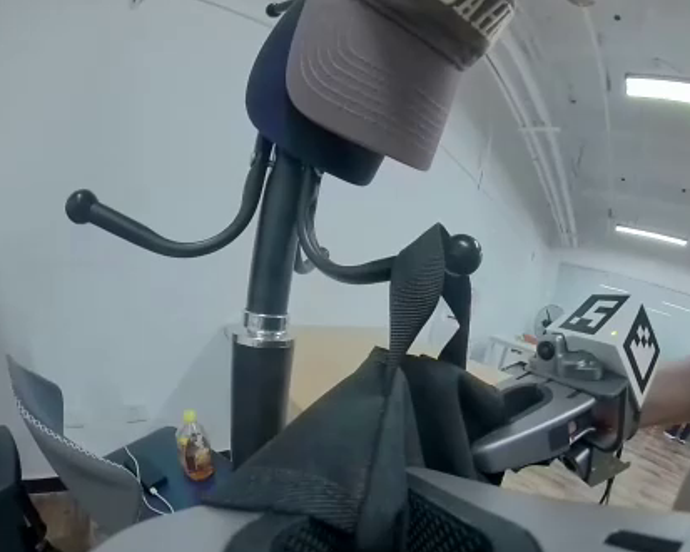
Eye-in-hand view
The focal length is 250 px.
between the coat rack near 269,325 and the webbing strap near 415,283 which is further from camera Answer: The coat rack
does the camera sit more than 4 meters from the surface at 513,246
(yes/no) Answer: No
